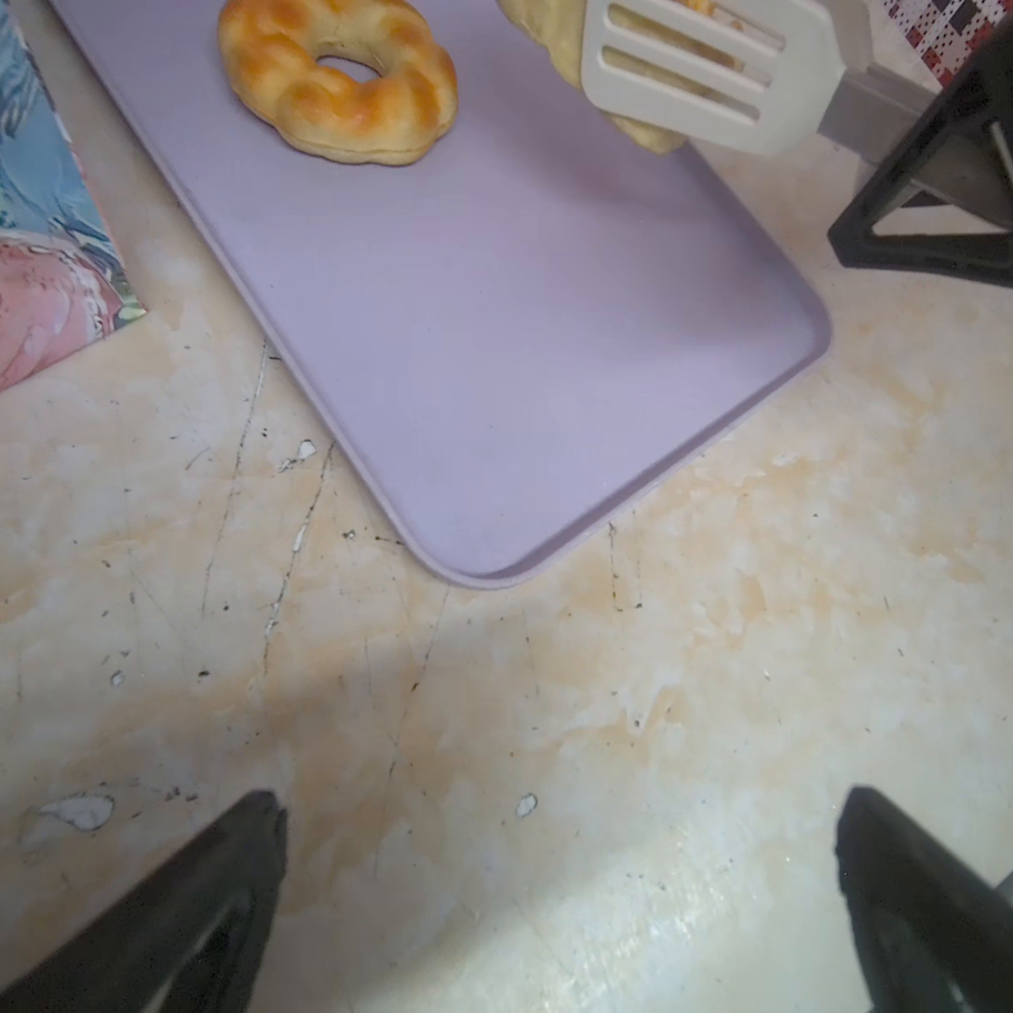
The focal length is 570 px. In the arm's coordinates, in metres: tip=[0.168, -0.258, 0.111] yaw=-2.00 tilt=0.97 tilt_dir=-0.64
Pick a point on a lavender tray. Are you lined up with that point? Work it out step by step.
Lavender tray: at (533, 307)
Spot straight below the gripper: (459, 823)
Error right in the image ≈ 0.018 m
Error up in the image ≈ 0.201 m
Image right, in the arm's axes = (cos(yaw), sin(yaw)) = (cos(-2.00), sin(-2.00)) = (-0.416, -0.909)
Image up, in the arm's axes = (-sin(yaw), cos(yaw)) = (0.909, -0.416)
Move = error right × image right + error up × image up = 0.018 × (-0.416, -0.909) + 0.201 × (0.909, -0.416) = (0.175, -0.100) m
Goal = tip + move = (0.168, -0.258) + (0.175, -0.100) = (0.343, -0.358) m
Distance to move = √(0.175² + (-0.100)²) = 0.202 m
Lined up (within 0.02 m)? 0.202 ≥ 0.02, so no
